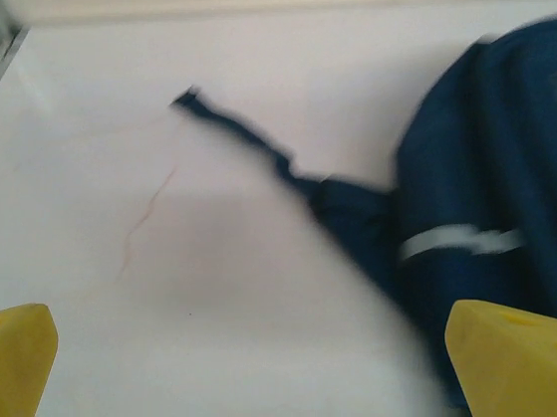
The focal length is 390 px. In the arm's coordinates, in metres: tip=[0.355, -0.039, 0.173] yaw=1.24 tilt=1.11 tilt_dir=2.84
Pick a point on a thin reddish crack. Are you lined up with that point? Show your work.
Thin reddish crack: at (148, 212)
Going straight down, the gripper lands at: (265, 409)
Error right in the image ≈ -0.082 m
Error up in the image ≈ 0.128 m
Image right, in the arm's axes = (cos(yaw), sin(yaw)) = (cos(1.24), sin(1.24)) = (0.325, 0.946)
Image up, in the arm's axes = (-sin(yaw), cos(yaw)) = (-0.946, 0.325)
Move = error right × image right + error up × image up = -0.082 × (0.325, 0.946) + 0.128 × (-0.946, 0.325) = (-0.148, -0.036) m
Target = tip + move = (0.355, -0.039) + (-0.148, -0.036) = (0.207, -0.075) m
Length of the move = √((-0.148)² + (-0.036)²) = 0.152 m
Lined up (within 0.02 m)? 0.152 ≥ 0.02, so no
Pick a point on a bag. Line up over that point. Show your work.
Bag: at (486, 189)
Going straight down, the gripper lands at: (265, 409)
Error right in the image ≈ 0.123 m
Error up in the image ≈ 0.092 m
Image right, in the arm's axes = (cos(yaw), sin(yaw)) = (cos(1.24), sin(1.24)) = (0.325, 0.946)
Image up, in the arm's axes = (-sin(yaw), cos(yaw)) = (-0.946, 0.325)
Move = error right × image right + error up × image up = 0.123 × (0.325, 0.946) + 0.092 × (-0.946, 0.325) = (-0.047, 0.146) m
Target = tip + move = (0.355, -0.039) + (-0.047, 0.146) = (0.308, 0.107) m
Length of the move = √((-0.047)² + 0.146²) = 0.153 m
Already lined up (within 0.02 m)? 0.153 ≥ 0.02, so no
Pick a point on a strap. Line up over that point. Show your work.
Strap: at (243, 138)
Going straight down, the gripper lands at: (265, 409)
Error right in the image ≈ -0.012 m
Error up in the image ≈ 0.195 m
Image right, in the arm's axes = (cos(yaw), sin(yaw)) = (cos(1.24), sin(1.24)) = (0.325, 0.946)
Image up, in the arm's axes = (-sin(yaw), cos(yaw)) = (-0.946, 0.325)
Move = error right × image right + error up × image up = -0.012 × (0.325, 0.946) + 0.195 × (-0.946, 0.325) = (-0.188, 0.052) m
Target = tip + move = (0.355, -0.039) + (-0.188, 0.052) = (0.167, 0.013) m
Length of the move = √((-0.188)² + 0.052²) = 0.195 m
Already lined up (within 0.02 m)? 0.195 ≥ 0.02, so no
